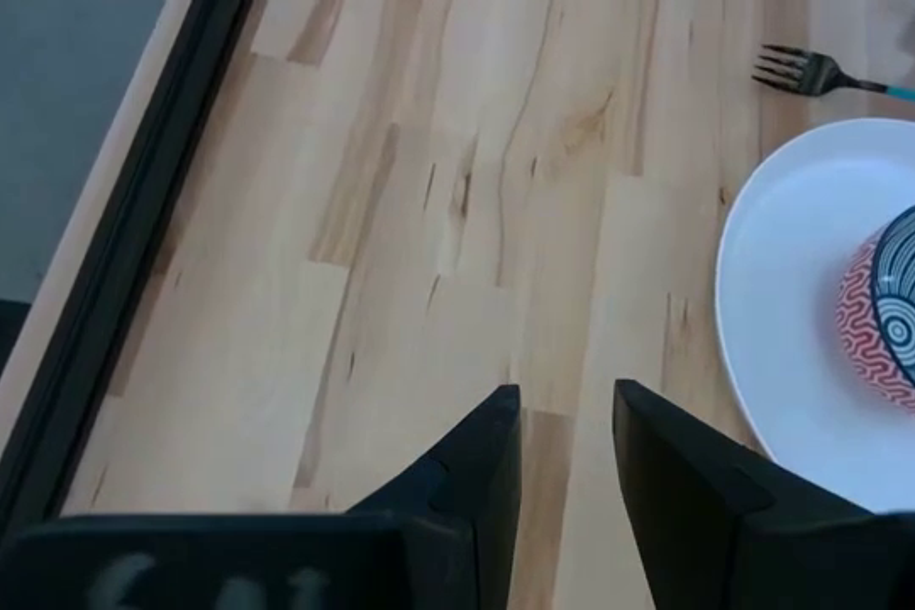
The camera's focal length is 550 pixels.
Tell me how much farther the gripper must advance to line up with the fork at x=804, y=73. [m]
0.305 m
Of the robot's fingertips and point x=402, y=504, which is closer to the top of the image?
the robot's fingertips
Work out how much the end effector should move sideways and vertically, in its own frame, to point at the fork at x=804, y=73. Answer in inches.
right 7.3 in / up 3.2 in
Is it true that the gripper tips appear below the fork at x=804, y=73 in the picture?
yes
